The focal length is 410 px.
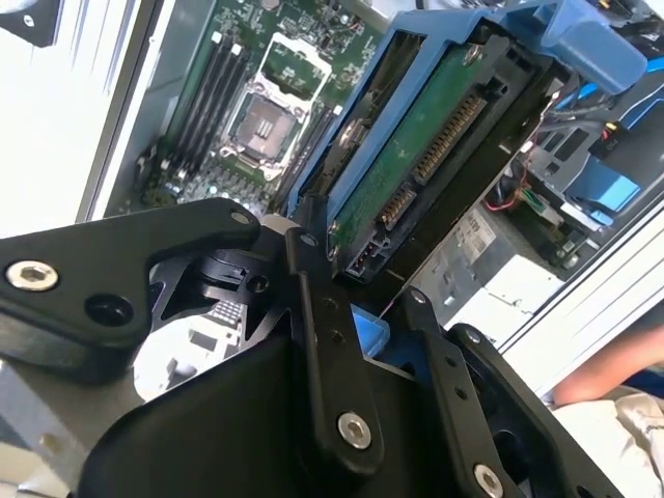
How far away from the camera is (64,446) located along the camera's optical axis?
0.192ft

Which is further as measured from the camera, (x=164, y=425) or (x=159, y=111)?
(x=159, y=111)

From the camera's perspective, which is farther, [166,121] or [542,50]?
[166,121]

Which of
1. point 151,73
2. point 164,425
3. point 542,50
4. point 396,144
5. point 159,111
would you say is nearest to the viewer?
point 164,425

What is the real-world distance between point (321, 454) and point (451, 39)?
114 mm

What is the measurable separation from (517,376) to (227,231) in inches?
3.32

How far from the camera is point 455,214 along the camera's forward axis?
0.115 meters

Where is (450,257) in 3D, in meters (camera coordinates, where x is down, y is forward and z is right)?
(0.012, 0.452, 0.132)

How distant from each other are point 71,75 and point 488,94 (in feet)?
1.637

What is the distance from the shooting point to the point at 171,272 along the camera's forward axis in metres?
0.094

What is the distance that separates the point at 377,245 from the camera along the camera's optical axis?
0.404 ft

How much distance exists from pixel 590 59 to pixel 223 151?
0.425 metres

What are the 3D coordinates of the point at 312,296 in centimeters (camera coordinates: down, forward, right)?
(1.1, 9.2, -0.4)

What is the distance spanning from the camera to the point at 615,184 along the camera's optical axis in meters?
0.340

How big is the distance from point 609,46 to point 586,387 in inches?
38.65

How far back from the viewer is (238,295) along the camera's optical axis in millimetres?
107

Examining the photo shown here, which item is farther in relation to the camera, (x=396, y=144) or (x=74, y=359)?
(x=396, y=144)

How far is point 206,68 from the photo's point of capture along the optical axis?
42.3 cm

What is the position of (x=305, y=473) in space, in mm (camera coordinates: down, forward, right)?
(35, 63, -4)

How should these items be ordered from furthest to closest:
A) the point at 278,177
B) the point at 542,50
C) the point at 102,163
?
the point at 278,177 → the point at 102,163 → the point at 542,50

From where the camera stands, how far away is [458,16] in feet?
0.395

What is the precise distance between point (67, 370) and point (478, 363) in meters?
0.095

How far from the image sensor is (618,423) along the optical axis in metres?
0.867
